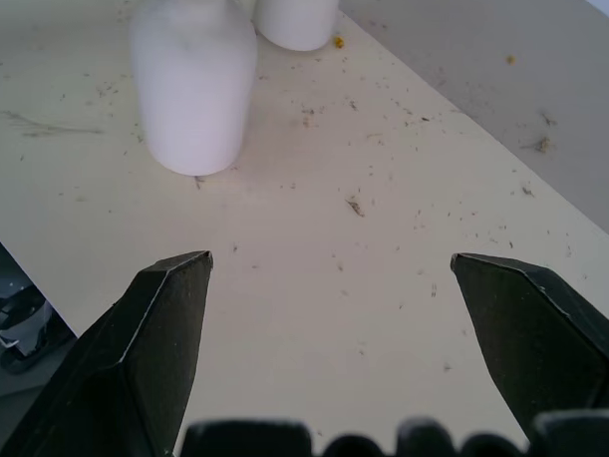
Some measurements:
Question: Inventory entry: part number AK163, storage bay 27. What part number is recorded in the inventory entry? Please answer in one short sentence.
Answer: The recorded part number is AK163.

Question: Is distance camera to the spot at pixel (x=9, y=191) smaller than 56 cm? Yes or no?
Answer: yes

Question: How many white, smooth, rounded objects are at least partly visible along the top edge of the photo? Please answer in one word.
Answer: Two

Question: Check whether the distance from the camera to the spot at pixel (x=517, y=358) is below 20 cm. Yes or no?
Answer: yes

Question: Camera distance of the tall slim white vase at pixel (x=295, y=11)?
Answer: 35.3 cm

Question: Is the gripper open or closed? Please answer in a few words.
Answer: The gripper is open.

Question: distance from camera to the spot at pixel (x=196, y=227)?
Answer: 29.0 cm

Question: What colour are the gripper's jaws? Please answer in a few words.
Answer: They are black.

